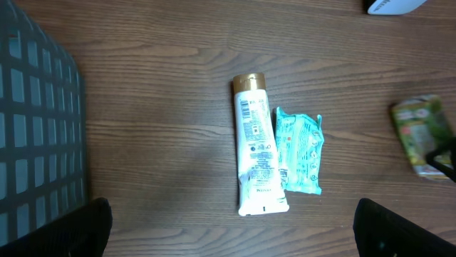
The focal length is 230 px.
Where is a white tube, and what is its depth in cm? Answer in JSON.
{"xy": [261, 195], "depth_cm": 34.0}
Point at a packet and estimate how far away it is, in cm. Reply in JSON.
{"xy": [300, 140], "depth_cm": 35.6}
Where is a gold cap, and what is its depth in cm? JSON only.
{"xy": [251, 81], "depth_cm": 33.1}
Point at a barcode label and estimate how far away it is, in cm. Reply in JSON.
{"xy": [244, 103], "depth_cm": 33.2}
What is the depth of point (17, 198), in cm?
17.7
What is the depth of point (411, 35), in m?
0.41
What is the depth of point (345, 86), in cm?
39.6
